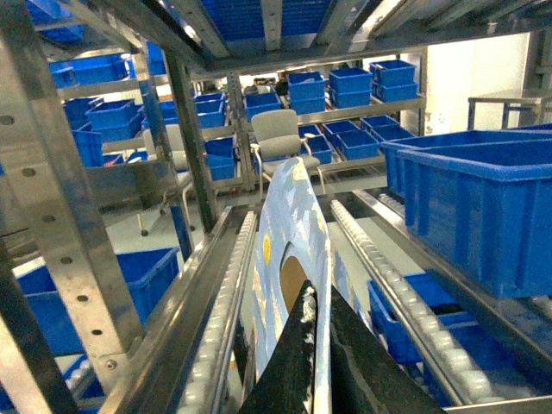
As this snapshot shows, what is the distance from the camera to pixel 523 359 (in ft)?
1.28

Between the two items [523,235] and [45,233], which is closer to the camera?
[45,233]

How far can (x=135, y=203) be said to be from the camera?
828mm

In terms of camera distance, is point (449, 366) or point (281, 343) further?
point (449, 366)

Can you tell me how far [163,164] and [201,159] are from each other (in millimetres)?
105

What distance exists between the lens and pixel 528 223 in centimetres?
41.7

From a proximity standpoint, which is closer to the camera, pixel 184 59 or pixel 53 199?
pixel 53 199

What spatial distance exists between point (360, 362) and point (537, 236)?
18.28 inches

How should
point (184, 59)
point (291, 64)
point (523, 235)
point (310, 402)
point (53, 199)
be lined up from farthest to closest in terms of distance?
point (291, 64) > point (184, 59) > point (523, 235) > point (53, 199) > point (310, 402)

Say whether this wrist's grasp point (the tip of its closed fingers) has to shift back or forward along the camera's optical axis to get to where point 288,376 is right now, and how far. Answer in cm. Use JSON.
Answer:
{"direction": "back", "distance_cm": 3.6}

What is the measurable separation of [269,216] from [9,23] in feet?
1.01

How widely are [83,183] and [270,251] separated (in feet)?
0.99

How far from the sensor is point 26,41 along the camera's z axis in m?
0.31

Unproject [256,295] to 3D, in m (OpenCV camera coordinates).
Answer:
(-0.016, 0.047, 0.197)

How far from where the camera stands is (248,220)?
1.09 m

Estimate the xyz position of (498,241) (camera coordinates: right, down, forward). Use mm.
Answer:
(271, 37, 437)

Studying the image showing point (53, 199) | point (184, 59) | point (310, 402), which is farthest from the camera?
point (184, 59)

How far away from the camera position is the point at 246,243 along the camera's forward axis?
0.91 meters

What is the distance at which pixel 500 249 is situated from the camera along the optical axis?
1.429 ft

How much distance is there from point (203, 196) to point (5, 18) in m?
0.73

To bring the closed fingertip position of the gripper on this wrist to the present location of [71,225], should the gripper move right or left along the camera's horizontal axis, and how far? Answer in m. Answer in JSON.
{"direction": "left", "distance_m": 0.229}

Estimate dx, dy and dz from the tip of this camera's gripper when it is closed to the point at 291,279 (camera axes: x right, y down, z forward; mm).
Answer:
(-6, 3, 31)

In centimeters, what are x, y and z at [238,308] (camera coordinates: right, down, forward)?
(-8.2, 17.2, 61.6)

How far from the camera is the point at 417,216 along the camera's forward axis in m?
0.69

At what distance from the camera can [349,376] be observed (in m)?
0.07

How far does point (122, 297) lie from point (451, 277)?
0.47 meters

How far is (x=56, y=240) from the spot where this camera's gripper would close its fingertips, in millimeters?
358
